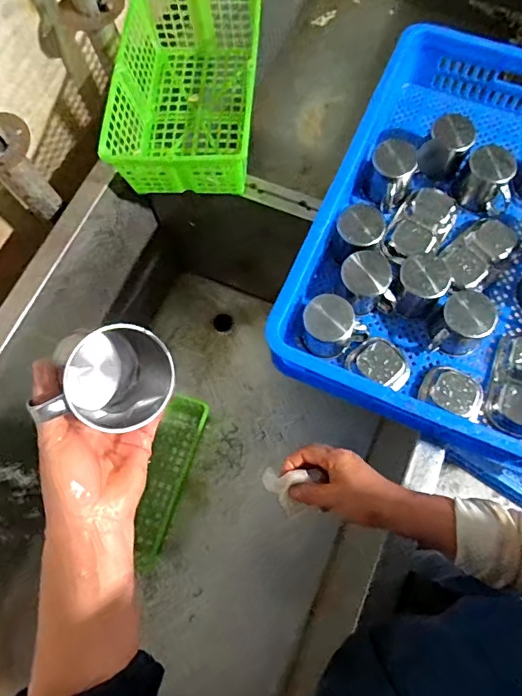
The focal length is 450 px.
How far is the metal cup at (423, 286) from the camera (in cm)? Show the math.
Endpoints: (423, 254), (423, 316)
True size ≈ 8.7 cm
Size in the image = 316 - 254 = 62 px
Distance from the camera = focal length × true size / size in the image = 450 × 8.7 / 62 = 63.1 cm
